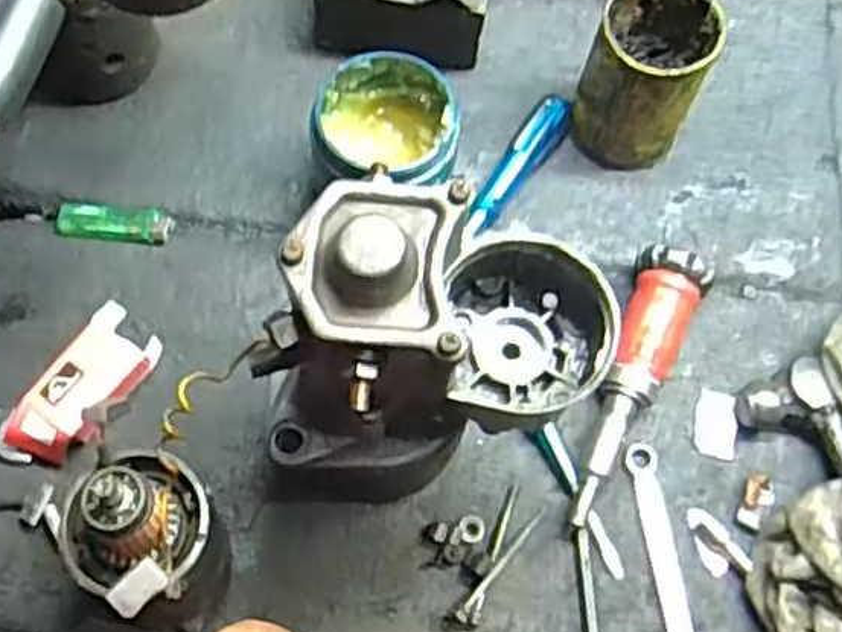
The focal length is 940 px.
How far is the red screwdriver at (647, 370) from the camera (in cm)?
57.8
